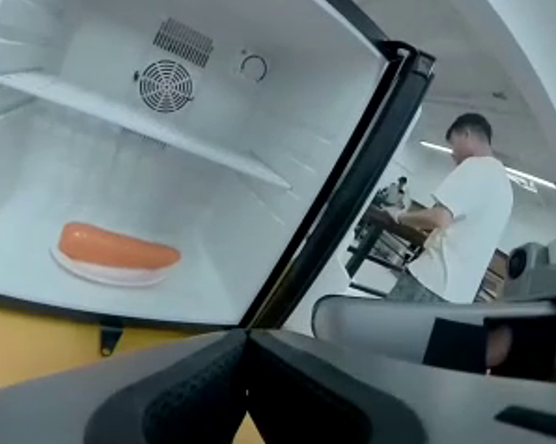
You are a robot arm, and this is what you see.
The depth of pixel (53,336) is 26.7 cm.
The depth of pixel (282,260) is 38.2 cm.
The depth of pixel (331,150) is 34.0 cm.
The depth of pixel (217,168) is 50.4 cm.
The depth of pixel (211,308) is 39.5 cm.
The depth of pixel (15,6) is 13.6 cm.
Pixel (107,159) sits 40.0 cm from the camera.
